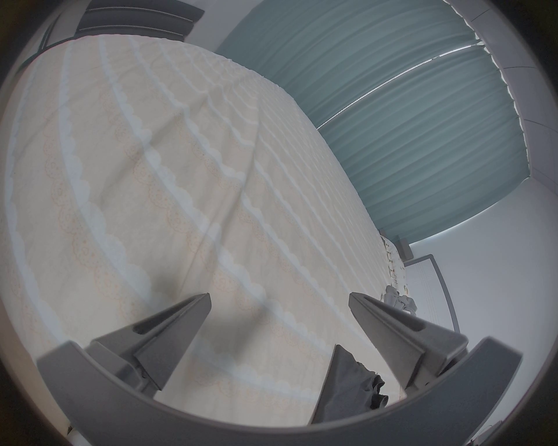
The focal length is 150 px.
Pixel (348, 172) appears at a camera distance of 1.418 m.
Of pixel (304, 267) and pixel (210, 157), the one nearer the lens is pixel (210, 157).
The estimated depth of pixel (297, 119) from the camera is 0.675 m.
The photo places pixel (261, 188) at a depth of 0.229 m.
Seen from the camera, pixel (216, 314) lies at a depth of 0.112 m.
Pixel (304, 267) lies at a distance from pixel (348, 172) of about 1.490 m.
